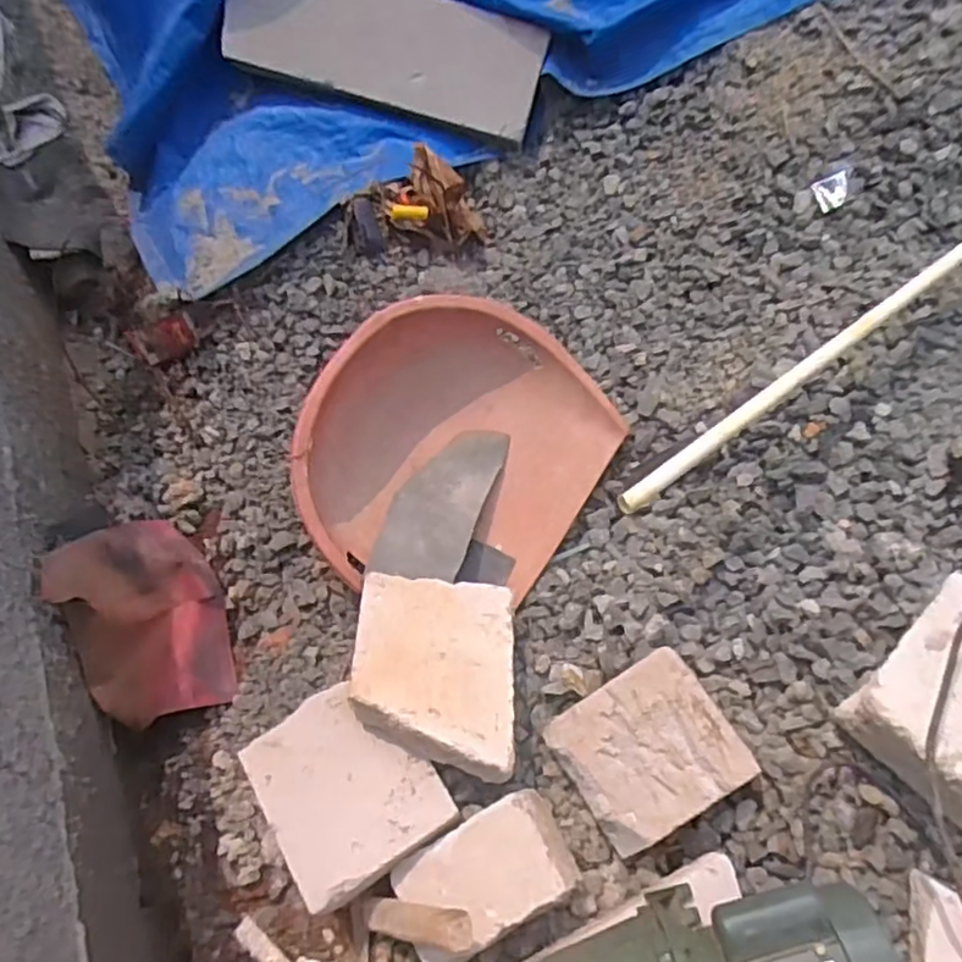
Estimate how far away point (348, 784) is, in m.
0.903
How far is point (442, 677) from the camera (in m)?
0.922
